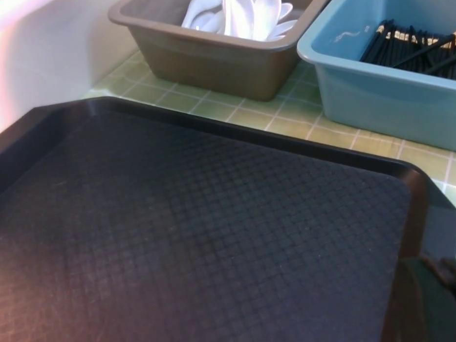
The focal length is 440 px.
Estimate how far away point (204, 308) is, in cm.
33.0
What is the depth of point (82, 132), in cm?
50.0
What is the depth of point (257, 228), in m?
0.381
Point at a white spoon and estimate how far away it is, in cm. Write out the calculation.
Pixel: (268, 5)
Endpoints: (254, 15), (279, 15)
Span in pixels = 279 - 254 = 25 px
True span ≈ 3.2 cm
Depth = focal length · true span / span in pixels = 440 · 3.2 / 25 = 56.3 cm
